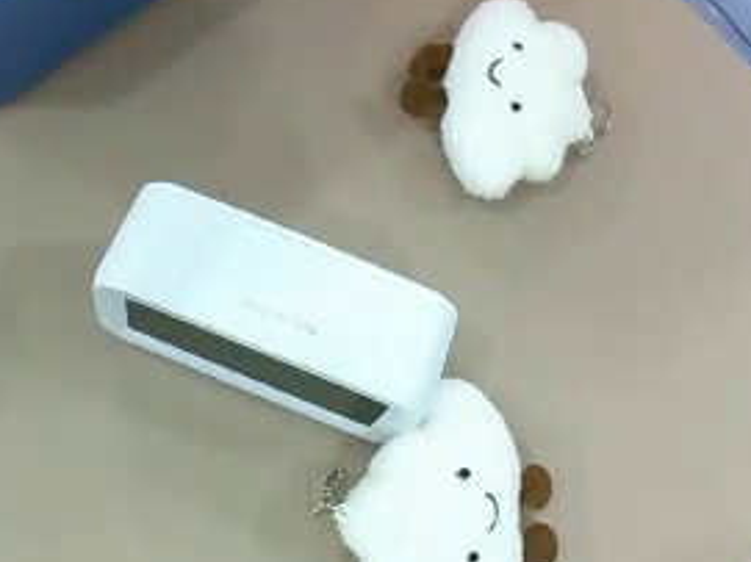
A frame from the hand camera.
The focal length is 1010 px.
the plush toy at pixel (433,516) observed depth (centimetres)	37.9
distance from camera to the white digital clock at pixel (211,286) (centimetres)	37.0
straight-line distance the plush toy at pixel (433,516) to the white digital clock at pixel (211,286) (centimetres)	12.2
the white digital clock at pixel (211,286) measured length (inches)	5.2
